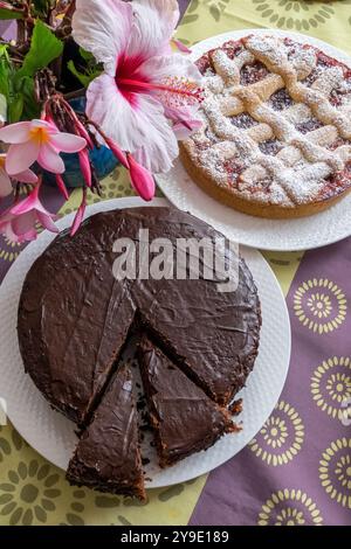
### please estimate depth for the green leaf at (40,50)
32.0 inches

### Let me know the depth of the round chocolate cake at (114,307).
37.8 inches

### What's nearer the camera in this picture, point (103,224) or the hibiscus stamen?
the hibiscus stamen

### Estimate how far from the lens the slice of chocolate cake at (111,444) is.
35.4 inches

